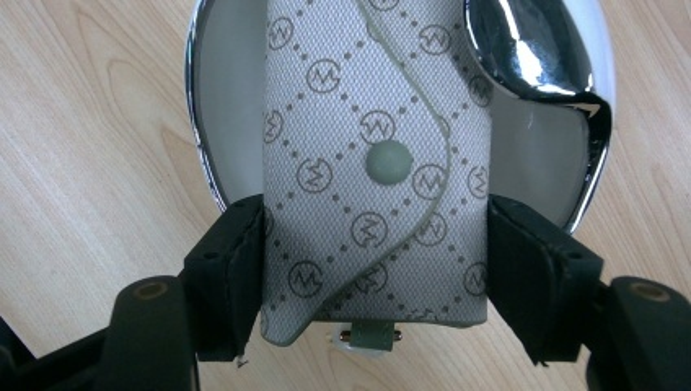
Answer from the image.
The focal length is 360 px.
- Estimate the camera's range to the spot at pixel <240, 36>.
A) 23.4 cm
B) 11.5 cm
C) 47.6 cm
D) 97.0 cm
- B
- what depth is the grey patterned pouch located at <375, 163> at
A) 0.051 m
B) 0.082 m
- B
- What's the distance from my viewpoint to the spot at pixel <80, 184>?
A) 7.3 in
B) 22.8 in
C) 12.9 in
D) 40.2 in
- A
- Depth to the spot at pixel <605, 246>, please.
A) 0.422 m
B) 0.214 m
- B
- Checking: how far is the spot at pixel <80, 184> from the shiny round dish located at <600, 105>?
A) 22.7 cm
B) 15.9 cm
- A
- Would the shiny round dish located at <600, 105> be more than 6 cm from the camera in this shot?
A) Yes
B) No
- A
